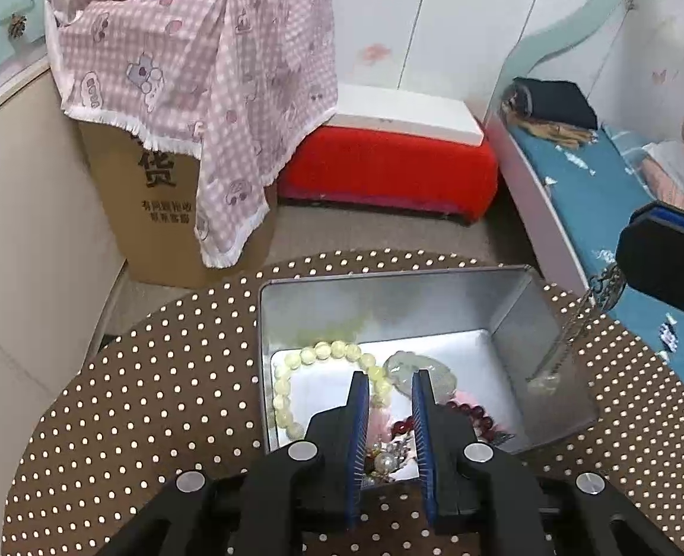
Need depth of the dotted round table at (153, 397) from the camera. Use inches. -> 7.4 in
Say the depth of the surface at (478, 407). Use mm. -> 192 mm
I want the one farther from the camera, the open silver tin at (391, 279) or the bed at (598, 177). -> The bed
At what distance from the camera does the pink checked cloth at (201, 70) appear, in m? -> 0.547 m
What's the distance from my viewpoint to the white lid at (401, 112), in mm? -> 1149 mm
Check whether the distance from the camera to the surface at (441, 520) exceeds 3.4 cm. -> Yep
